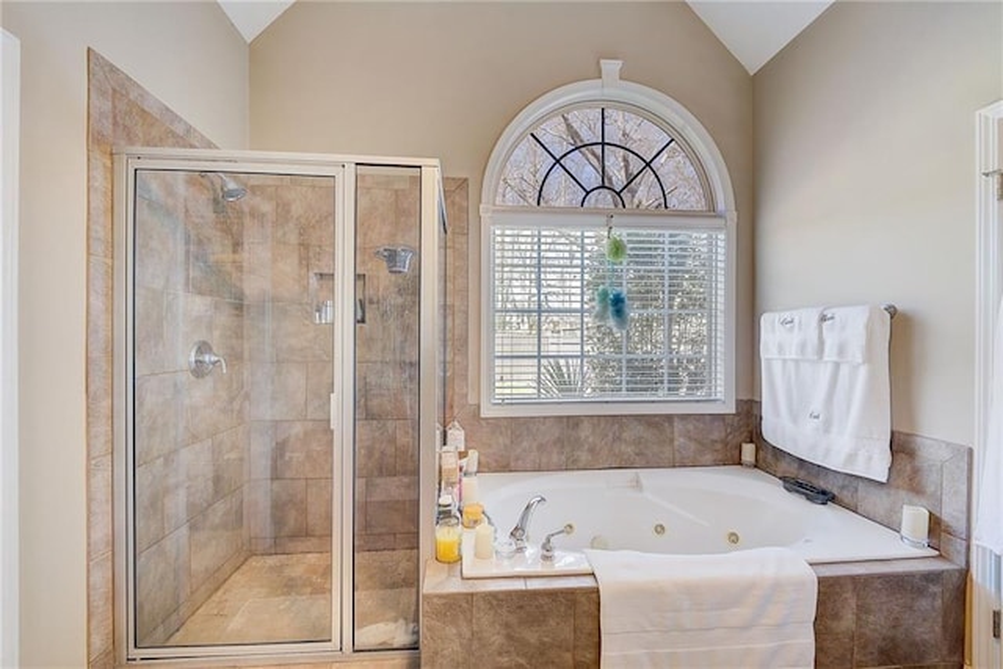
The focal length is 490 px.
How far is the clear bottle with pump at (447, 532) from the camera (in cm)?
173.0
